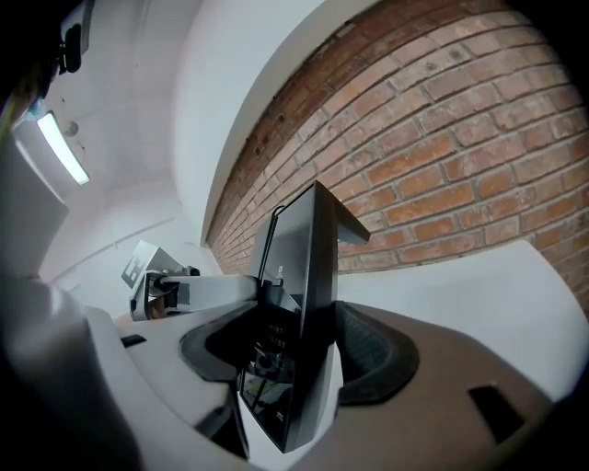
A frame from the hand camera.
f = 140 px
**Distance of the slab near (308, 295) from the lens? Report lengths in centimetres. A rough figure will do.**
8 centimetres.

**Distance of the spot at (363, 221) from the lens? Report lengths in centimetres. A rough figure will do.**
40 centimetres.

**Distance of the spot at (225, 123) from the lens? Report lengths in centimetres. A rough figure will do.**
43 centimetres.

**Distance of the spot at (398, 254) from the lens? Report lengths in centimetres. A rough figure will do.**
35 centimetres.

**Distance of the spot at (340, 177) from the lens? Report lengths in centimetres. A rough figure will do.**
39 centimetres.

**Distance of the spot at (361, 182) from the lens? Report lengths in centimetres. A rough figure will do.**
36 centimetres.

